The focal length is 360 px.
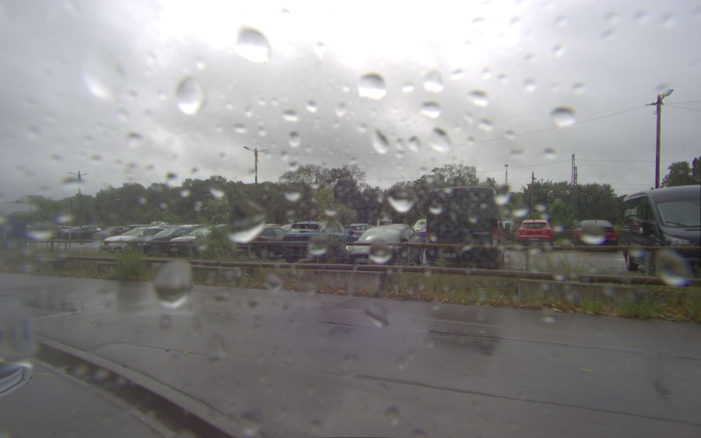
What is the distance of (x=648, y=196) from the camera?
987cm

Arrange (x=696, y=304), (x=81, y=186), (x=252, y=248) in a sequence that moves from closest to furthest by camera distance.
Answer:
(x=696, y=304) → (x=252, y=248) → (x=81, y=186)

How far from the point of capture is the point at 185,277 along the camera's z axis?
974 centimetres

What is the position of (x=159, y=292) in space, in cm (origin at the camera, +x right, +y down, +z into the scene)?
(-414, 139, 775)

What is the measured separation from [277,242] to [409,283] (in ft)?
19.3

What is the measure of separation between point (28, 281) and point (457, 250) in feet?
41.2

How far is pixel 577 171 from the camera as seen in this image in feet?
171

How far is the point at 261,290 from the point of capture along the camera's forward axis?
7.90m

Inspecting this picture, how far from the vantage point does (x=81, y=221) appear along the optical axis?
47.3m

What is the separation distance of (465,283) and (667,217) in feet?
23.1

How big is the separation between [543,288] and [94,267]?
40.9ft

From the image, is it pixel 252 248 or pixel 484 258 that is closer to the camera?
pixel 484 258

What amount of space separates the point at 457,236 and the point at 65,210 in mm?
19310

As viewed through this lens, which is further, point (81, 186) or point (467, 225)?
point (81, 186)

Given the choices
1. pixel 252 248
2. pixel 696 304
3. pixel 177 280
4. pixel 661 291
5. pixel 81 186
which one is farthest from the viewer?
pixel 81 186

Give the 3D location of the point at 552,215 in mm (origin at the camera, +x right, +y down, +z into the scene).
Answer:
(19903, -1004, 35368)

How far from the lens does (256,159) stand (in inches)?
1334

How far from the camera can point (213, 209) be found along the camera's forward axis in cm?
1327

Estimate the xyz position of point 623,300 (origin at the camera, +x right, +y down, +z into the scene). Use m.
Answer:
(4.16, 1.10, 5.48)

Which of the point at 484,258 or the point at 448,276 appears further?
the point at 484,258

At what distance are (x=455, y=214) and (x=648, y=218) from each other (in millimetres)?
5173

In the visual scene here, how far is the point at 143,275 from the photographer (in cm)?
1007

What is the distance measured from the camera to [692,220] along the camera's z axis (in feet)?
31.1
